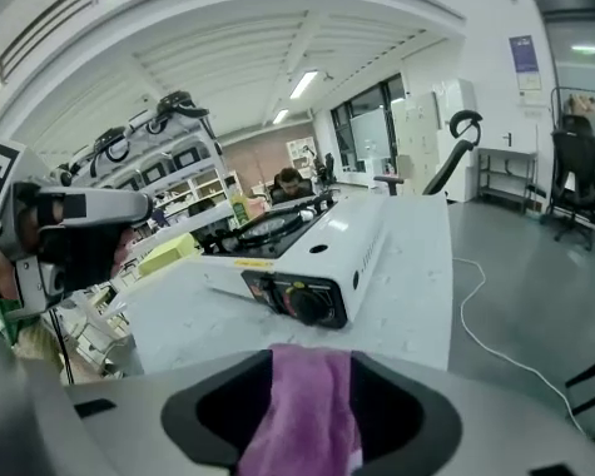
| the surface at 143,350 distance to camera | 25.6cm |
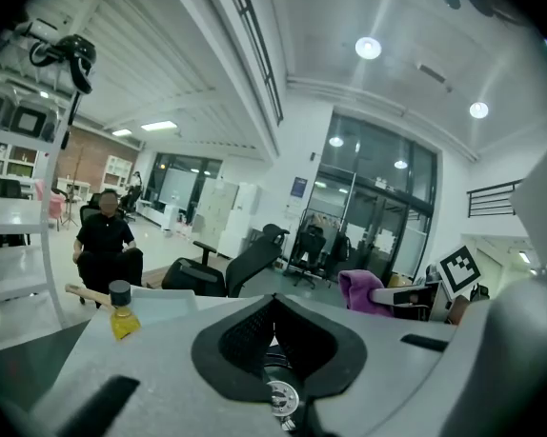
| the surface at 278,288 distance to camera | 223.6cm |
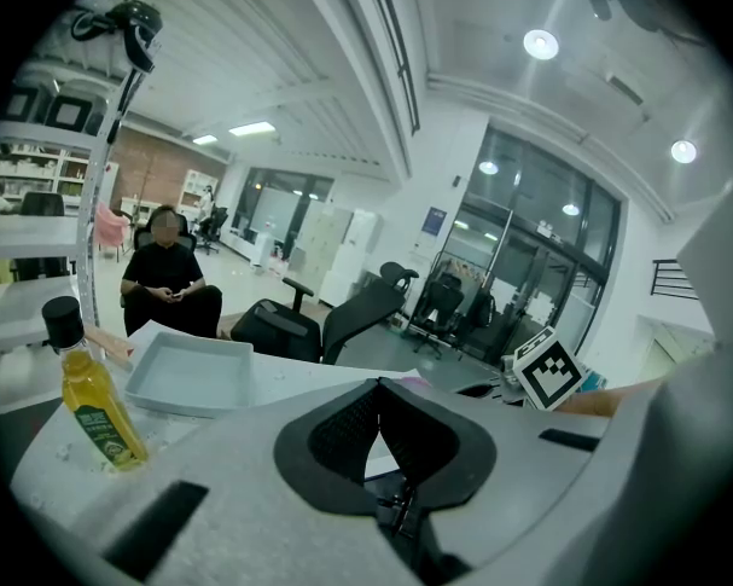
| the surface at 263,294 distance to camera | 276.2cm |
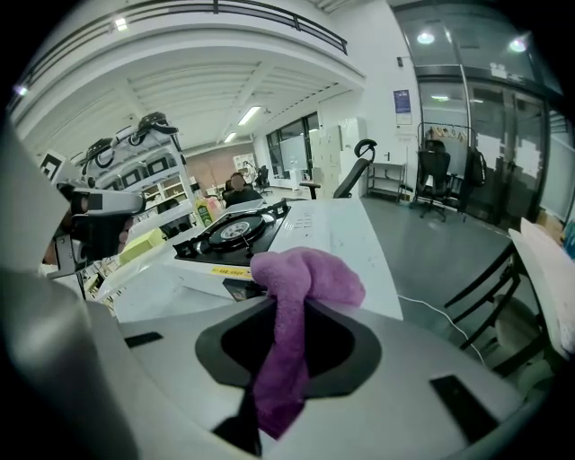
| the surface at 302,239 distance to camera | 21.0cm |
